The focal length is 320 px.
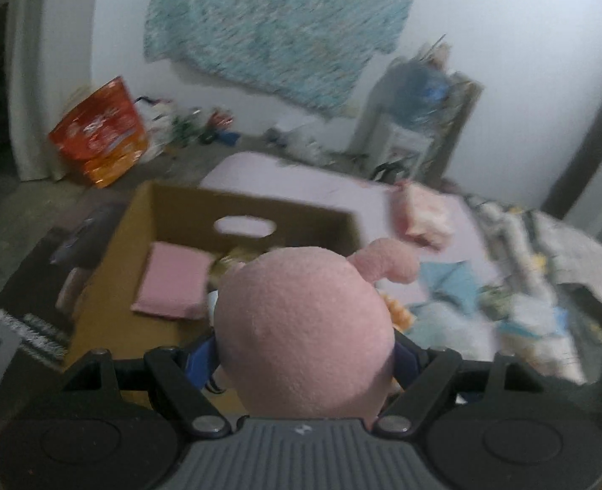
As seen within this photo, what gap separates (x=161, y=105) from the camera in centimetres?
160.6

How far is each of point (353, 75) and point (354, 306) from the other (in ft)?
6.18

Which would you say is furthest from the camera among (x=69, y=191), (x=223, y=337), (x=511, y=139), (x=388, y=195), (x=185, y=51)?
(x=511, y=139)

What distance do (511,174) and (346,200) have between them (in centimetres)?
203.9

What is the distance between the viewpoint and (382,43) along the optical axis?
5.026ft

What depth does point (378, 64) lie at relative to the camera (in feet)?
5.34

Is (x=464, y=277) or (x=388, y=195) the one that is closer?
(x=464, y=277)

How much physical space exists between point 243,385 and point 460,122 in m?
2.02

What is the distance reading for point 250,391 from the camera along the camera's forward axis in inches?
4.37

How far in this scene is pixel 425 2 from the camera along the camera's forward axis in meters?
1.33

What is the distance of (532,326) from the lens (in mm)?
477

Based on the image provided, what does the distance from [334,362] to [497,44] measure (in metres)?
2.20

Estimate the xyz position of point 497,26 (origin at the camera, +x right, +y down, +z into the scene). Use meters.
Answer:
(1.195, -1.355, 1.333)

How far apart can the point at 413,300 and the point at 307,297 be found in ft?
1.47

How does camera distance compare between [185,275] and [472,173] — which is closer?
[185,275]

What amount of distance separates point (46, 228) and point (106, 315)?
1.14 metres

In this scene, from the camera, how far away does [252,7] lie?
1406 mm

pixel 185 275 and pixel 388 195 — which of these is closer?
pixel 185 275

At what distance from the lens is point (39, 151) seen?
3.660 ft

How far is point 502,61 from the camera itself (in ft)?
4.84

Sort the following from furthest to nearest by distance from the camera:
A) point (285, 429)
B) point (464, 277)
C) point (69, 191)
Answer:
point (69, 191)
point (464, 277)
point (285, 429)

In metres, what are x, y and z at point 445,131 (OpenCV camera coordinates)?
(0.877, -0.702, 1.726)

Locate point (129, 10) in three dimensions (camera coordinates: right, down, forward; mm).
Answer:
(-873, -1219, 1129)
